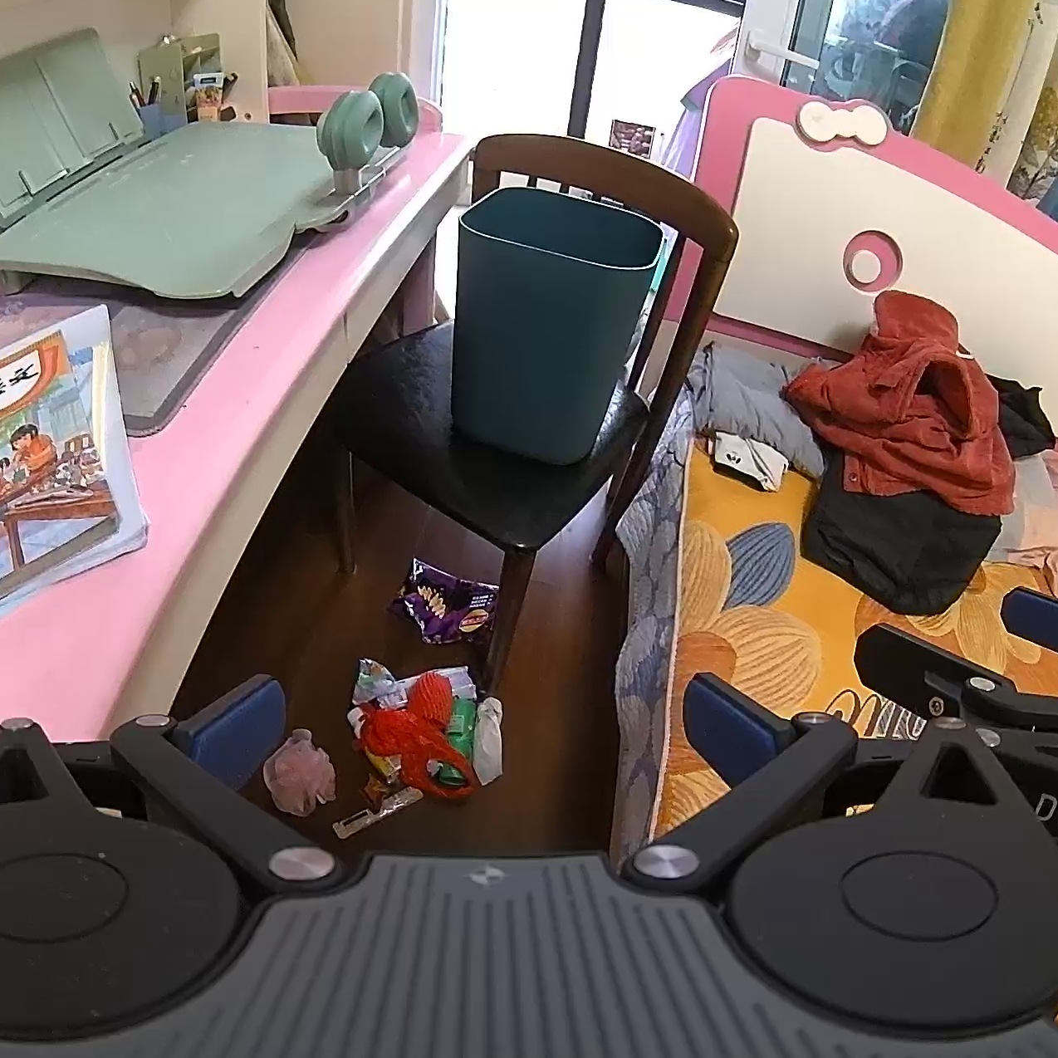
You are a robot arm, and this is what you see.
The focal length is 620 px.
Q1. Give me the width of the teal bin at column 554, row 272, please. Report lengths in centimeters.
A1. 20.1 cm

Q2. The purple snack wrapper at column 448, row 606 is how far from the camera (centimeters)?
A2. 114.2 cm

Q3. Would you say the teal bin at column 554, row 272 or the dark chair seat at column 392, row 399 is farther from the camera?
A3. the dark chair seat

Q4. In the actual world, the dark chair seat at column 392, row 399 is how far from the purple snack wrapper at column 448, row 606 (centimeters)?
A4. 43.6 cm

